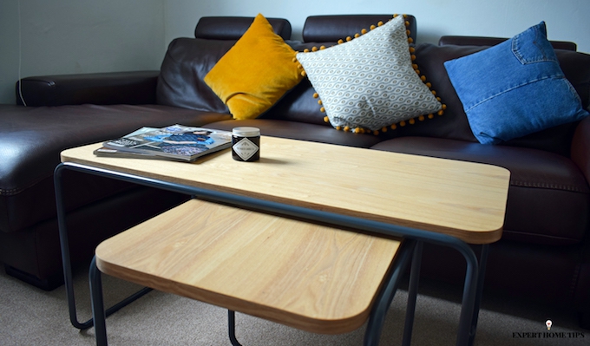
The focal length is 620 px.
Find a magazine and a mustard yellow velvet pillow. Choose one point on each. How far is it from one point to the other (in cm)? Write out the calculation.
Magazine: pixel (167, 143), depth: about 154.0 cm
Mustard yellow velvet pillow: pixel (254, 71), depth: about 239.9 cm
Difference in the image plane: about 35.7 cm
Depth difference = 239.9 - 154.0 = 85.9 cm
Total distance = sqrt(difference in the image plane^2 + depth difference^2) = sqrt(35.7^2 + 85.9^2) = 93.0 cm
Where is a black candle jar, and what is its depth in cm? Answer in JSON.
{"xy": [245, 144], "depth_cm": 148.3}
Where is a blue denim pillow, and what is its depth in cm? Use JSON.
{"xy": [514, 88], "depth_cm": 199.2}
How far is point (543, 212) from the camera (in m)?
1.666
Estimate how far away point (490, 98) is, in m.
2.027
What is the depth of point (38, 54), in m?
2.542
